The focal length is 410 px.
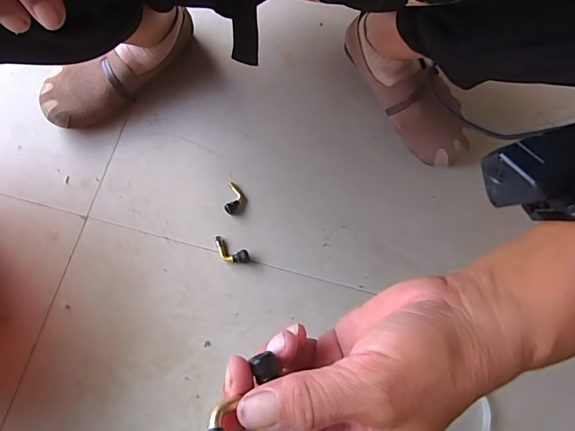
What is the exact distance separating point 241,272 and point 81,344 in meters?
0.21

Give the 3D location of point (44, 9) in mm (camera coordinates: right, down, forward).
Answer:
(-107, -90, 163)

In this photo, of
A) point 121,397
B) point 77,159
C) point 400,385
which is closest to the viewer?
point 400,385

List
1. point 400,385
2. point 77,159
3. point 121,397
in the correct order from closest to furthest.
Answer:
point 400,385, point 121,397, point 77,159

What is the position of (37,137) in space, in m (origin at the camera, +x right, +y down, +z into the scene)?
(-0.354, -0.111, 0.532)

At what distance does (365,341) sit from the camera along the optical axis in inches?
7.43

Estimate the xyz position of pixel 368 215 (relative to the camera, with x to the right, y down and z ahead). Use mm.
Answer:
(107, -1, 574)

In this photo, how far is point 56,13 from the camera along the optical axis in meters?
0.17

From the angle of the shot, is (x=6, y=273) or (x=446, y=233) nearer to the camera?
(x=6, y=273)

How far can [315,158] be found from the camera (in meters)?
0.58

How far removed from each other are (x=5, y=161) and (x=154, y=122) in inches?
8.28

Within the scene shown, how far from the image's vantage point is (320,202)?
0.57 meters

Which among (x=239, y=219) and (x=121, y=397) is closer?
(x=121, y=397)

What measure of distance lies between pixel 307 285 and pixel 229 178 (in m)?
0.17

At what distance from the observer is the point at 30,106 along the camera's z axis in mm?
542

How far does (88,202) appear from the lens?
51.0 centimetres

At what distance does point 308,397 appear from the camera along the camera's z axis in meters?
0.17

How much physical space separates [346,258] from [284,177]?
13.6 cm

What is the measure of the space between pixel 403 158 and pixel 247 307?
0.31 meters

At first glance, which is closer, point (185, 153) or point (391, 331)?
point (391, 331)

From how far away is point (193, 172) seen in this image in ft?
1.79

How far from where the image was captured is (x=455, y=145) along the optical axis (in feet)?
1.90

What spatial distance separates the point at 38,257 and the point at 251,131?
0.33 meters
